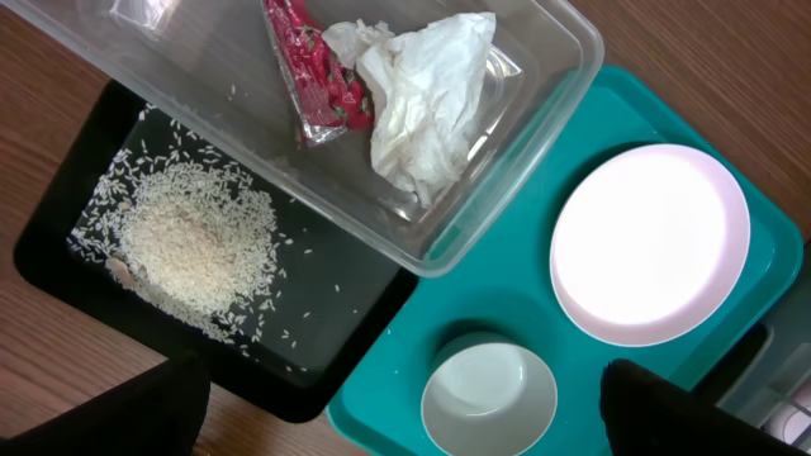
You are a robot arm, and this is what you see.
Operator: Where's the black tray seen at [294, 398] relative to the claw, left or right?
Robot: left
Operator: How far forward is the bowl seen at [651, 228], measured from the fingertips along where the gripper points (mm)? No need to be exact.
Robot: 272 mm
Operator: From the jaws, how far left or right is the bowl seen at [651, 228] (mm)? No need to be exact.
Robot: right by 228 mm
Operator: Robot self-check: advance 450 mm in gripper direction; still short of the black tray seen at [294, 398]? True or false?
Robot: false
